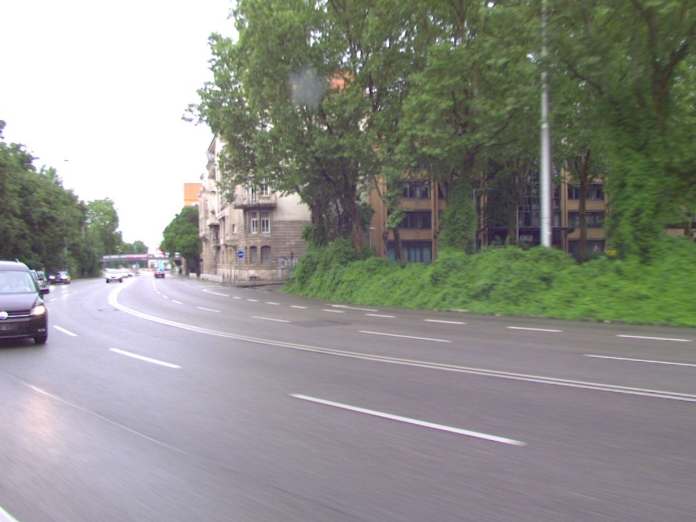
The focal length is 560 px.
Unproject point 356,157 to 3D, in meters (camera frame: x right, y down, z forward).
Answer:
(0.44, -5.19, 29.01)

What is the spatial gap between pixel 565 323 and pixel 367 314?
23.7 feet

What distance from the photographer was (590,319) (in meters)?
17.9

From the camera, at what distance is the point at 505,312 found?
20.1 m

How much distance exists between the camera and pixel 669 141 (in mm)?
20235

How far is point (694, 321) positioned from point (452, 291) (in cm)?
886

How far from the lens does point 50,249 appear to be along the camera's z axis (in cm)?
6769

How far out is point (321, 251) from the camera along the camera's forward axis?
40.4 metres

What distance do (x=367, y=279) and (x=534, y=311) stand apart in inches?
440

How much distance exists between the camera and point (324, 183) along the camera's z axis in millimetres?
33466

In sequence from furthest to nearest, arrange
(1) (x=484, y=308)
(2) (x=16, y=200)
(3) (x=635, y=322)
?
(2) (x=16, y=200)
(1) (x=484, y=308)
(3) (x=635, y=322)

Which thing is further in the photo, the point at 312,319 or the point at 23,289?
the point at 312,319

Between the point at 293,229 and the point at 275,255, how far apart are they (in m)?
3.19

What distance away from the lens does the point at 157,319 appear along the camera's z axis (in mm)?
18790

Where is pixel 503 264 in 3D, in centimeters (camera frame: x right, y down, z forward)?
(593, 15, 2145)

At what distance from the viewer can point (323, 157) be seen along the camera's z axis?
2945cm

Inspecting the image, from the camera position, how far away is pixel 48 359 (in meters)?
10.1

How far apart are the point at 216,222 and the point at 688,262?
68.1 metres

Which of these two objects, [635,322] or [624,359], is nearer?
[624,359]

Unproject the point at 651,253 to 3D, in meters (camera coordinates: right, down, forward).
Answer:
(11.03, -0.27, 20.51)

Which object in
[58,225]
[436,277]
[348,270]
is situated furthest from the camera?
[58,225]

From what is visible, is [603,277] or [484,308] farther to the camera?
[484,308]

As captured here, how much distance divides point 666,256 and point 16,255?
192 feet
